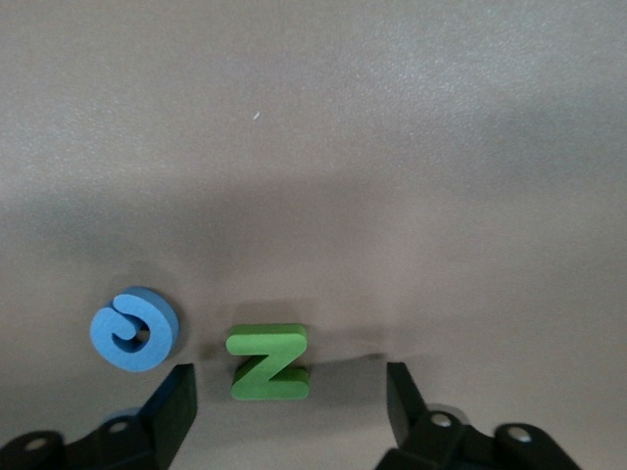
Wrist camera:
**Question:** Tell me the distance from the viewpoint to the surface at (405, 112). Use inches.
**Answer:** Its depth is about 5.3 in.

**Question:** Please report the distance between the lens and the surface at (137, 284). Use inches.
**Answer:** I'd estimate 6.0 in.

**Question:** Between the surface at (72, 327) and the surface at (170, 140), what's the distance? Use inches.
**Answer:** About 3.5 in, straight-line.

